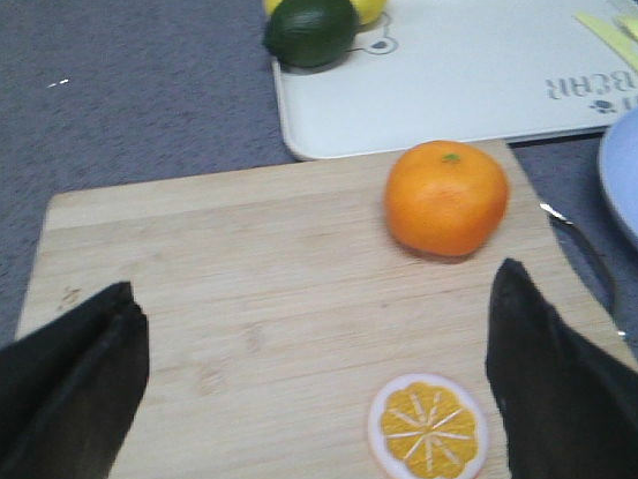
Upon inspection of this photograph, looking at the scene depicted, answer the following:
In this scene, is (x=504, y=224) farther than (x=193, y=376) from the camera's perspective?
Yes

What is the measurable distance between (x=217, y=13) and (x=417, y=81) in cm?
24.2

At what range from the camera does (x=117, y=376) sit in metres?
0.096

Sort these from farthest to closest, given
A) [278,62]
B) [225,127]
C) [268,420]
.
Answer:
[278,62], [225,127], [268,420]

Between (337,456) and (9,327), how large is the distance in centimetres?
21.1

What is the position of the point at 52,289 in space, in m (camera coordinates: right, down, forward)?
(-0.158, 0.029, 0.344)

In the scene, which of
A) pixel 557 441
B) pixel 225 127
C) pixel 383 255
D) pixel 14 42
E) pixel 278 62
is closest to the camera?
pixel 557 441

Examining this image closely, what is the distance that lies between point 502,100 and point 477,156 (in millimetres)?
175

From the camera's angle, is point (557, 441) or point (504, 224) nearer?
point (557, 441)

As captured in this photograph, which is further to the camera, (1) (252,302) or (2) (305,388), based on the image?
(1) (252,302)

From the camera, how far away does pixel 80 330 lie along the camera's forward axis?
3.43 inches

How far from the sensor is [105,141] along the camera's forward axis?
18.08 inches

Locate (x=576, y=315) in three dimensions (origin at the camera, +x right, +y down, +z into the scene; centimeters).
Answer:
(14.7, 4.3, 32.4)

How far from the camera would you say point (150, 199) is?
39.1cm

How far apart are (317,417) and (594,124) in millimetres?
322

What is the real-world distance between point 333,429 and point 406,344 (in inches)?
2.42

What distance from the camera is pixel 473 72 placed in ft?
1.680

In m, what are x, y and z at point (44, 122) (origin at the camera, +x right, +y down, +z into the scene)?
(-0.230, -0.098, 0.478)

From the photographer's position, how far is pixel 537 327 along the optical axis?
9.5 centimetres

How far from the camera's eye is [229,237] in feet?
1.206

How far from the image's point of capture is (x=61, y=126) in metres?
0.474

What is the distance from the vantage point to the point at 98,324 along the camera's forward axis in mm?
92

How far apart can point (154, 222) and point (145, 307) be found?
0.067 metres
